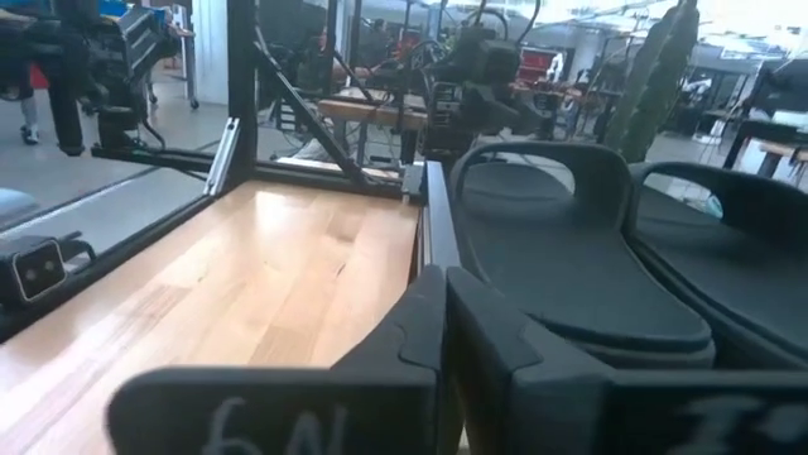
1. What advance is still needed to bring the fingertips level with the black slide located at (761, 238)?
approx. 123 millimetres
2. distance left right from fingers to the black slide located at (761, 238)?
196 millimetres to the right
